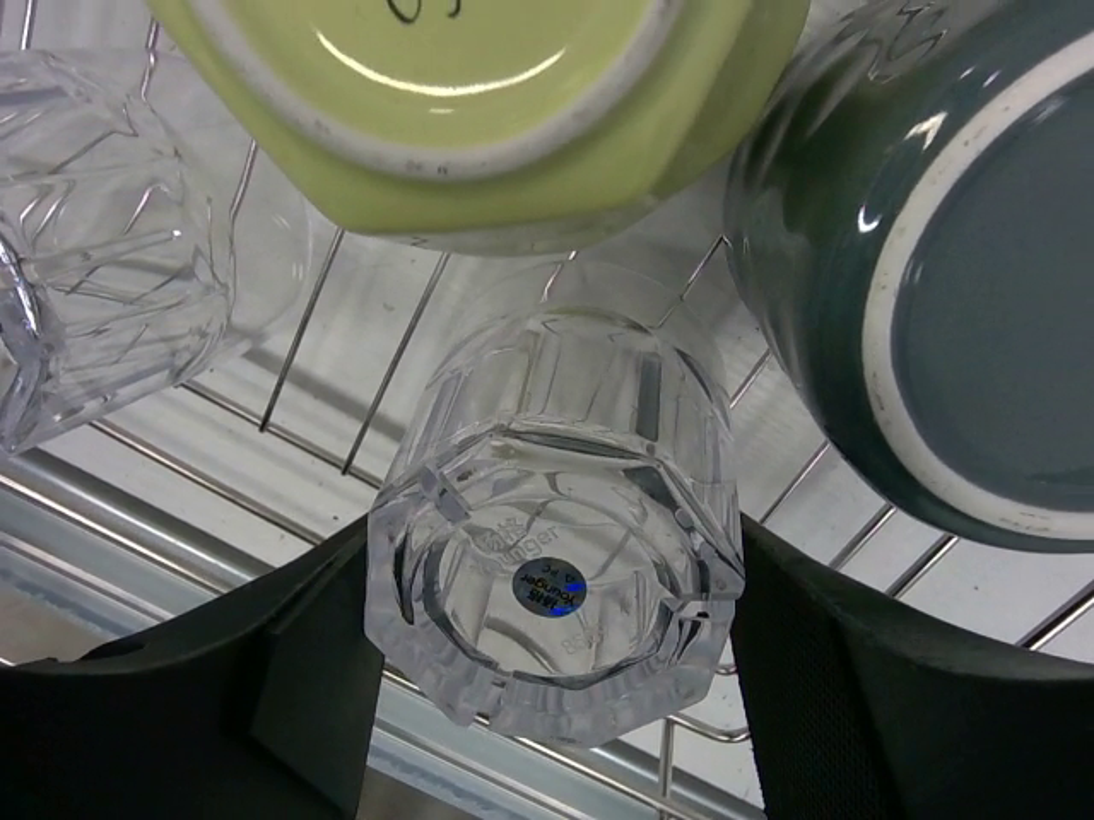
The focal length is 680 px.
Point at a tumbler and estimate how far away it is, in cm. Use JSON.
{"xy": [547, 427], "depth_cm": 10.5}
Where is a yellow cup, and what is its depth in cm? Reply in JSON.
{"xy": [481, 122], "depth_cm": 6.3}
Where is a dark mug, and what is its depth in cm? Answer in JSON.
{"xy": [923, 289], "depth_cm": 8.5}
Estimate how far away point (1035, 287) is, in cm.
8.4
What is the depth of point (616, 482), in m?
0.10
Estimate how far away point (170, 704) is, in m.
0.06
